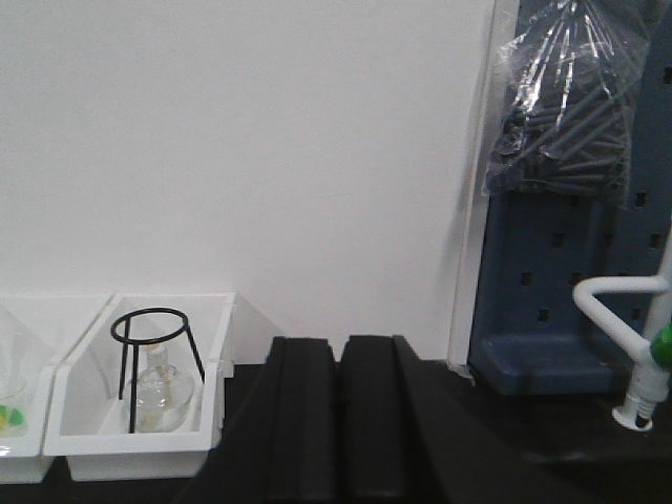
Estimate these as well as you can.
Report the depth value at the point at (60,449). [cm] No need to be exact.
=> 50 centimeters
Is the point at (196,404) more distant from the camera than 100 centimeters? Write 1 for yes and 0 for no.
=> 0
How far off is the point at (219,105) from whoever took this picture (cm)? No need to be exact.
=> 64 centimeters
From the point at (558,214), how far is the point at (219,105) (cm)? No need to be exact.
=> 46 centimeters
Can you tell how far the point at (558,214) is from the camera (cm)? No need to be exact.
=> 70 centimeters
